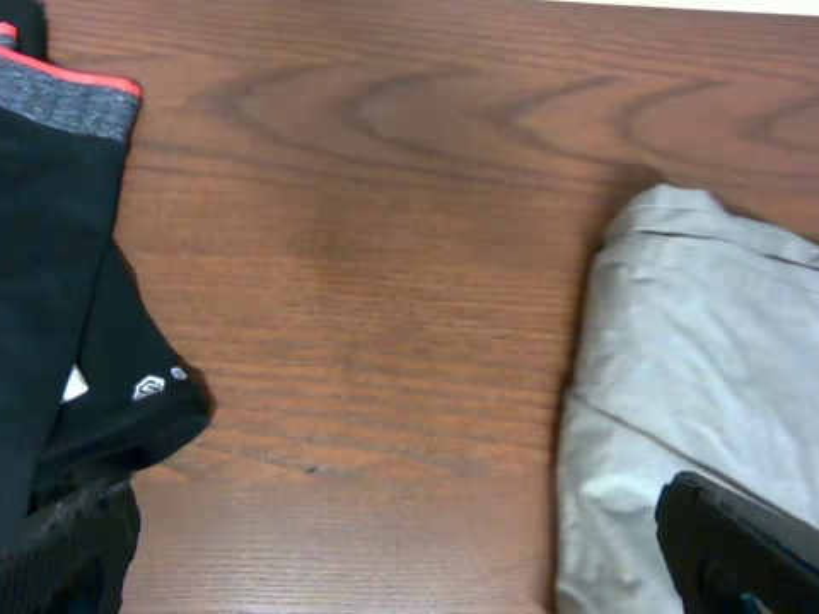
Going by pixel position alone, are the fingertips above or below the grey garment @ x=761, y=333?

below

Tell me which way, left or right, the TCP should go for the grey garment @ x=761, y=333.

right

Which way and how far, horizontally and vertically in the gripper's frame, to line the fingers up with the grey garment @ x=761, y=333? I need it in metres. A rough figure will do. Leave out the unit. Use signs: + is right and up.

[0.24, -0.10]

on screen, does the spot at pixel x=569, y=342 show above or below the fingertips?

above

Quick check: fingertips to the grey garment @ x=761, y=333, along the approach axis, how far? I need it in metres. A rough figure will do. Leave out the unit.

0.25

